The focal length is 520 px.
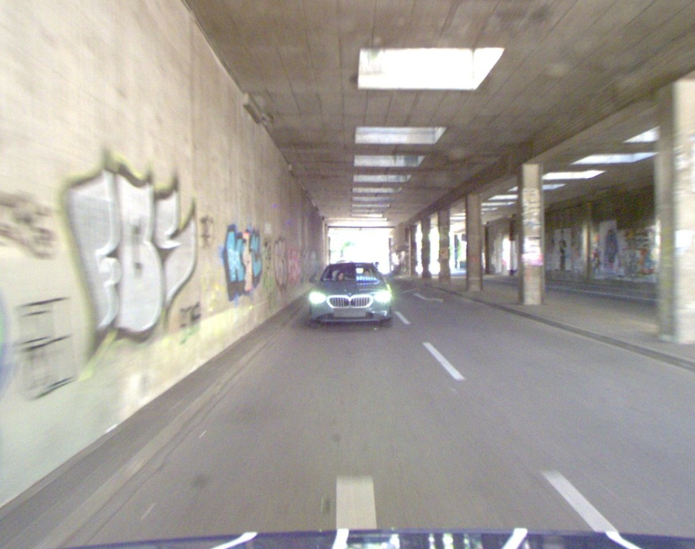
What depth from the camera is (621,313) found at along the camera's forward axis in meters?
15.0

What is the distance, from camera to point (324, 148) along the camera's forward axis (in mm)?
15357

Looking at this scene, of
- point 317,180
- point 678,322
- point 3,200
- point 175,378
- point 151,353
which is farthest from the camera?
point 317,180

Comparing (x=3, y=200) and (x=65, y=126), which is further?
(x=65, y=126)

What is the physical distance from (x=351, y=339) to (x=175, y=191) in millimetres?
5870

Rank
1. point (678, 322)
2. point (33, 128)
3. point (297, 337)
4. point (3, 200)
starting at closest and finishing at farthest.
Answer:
point (3, 200) < point (33, 128) < point (678, 322) < point (297, 337)

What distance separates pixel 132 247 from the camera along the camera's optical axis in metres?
5.18

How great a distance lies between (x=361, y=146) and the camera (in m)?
15.6

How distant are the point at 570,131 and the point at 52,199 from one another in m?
11.0

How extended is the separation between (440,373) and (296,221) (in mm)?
14037

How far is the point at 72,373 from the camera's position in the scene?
399cm

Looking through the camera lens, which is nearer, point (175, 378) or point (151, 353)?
point (151, 353)

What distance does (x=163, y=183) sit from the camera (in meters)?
6.05

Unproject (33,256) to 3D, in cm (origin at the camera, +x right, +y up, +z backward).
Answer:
(-213, 12, -353)

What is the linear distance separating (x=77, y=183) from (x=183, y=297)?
269 cm

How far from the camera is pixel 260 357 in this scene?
9.43 m

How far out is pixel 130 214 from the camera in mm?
5128

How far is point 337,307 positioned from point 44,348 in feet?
25.6

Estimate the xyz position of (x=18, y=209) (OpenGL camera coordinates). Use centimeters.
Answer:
(-214, 42, -337)

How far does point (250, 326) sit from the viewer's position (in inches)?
435

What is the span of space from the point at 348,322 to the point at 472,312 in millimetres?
5728

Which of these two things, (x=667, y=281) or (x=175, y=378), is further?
(x=667, y=281)

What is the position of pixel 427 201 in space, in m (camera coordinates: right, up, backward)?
(4.43, 4.13, -29.64)
